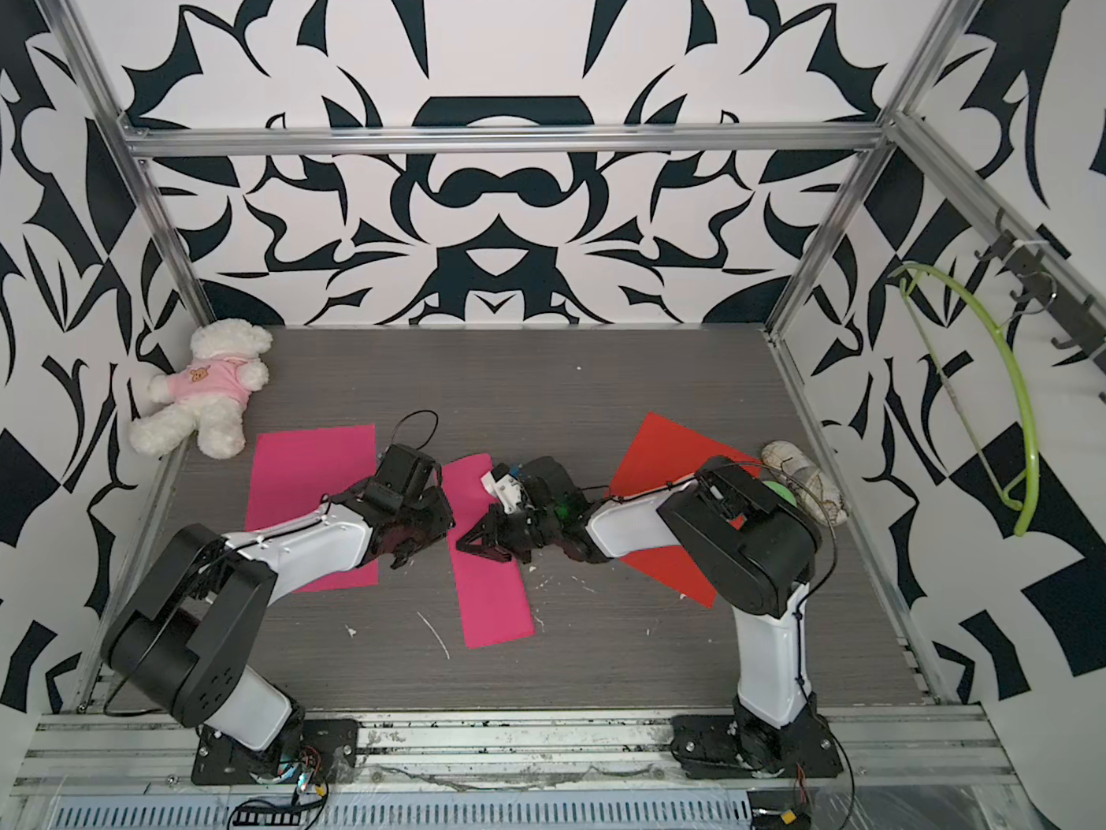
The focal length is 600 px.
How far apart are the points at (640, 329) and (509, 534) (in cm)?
58.5
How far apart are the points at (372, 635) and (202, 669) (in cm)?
43.8
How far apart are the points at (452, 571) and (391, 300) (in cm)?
57.7
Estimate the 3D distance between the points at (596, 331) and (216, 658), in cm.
98.3
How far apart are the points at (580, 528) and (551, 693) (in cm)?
24.6
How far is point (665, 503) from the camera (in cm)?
57.7
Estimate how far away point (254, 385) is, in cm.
103.4
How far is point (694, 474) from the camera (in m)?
0.605
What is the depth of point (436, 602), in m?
0.881
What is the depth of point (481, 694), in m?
0.807
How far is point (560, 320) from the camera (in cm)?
126.1
